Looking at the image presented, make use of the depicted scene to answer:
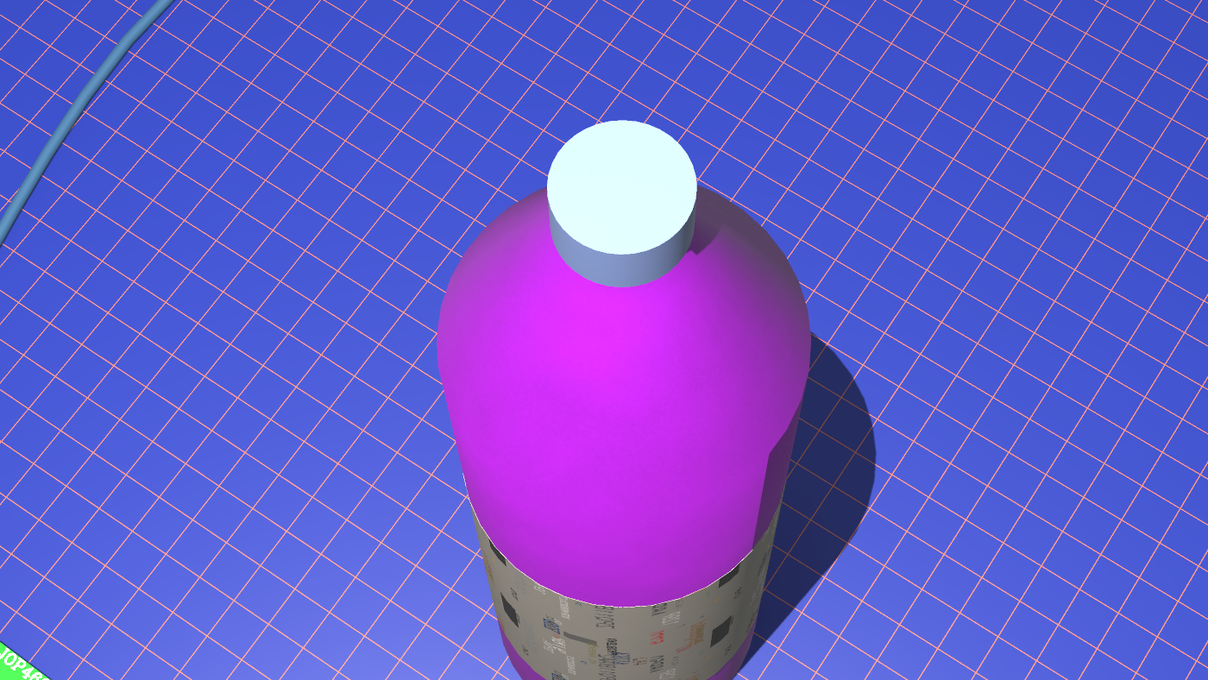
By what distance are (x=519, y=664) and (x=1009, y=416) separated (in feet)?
0.637

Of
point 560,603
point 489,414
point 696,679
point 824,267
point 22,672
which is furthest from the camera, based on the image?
point 824,267

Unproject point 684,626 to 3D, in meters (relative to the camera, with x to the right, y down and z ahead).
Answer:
(0.022, 0.079, 0.572)

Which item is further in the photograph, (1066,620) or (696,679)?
(1066,620)

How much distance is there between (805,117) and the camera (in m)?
0.772

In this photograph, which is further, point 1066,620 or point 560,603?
point 1066,620

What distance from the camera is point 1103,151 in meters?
0.765

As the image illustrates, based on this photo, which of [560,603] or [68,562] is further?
[68,562]

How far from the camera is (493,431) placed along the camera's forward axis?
47.0 centimetres

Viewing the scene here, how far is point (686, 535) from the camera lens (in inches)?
19.37

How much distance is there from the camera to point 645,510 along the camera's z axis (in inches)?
18.48

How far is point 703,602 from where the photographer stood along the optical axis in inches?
21.94

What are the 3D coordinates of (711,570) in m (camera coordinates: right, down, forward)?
(0.028, 0.059, 0.532)

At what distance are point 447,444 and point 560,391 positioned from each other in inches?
10.97

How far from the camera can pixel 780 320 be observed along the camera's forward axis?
47.2 centimetres

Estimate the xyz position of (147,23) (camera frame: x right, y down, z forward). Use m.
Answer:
(-0.173, -0.120, 0.788)

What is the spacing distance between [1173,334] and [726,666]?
0.686 feet

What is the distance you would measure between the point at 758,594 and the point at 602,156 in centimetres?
23.8

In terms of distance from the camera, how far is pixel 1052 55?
0.781 m

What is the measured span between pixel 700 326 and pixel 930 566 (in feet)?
0.946

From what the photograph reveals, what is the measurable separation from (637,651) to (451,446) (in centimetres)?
16.0

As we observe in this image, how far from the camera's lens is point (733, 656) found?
25.83 inches

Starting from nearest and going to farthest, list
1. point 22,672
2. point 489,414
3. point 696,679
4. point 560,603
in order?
point 489,414, point 560,603, point 696,679, point 22,672
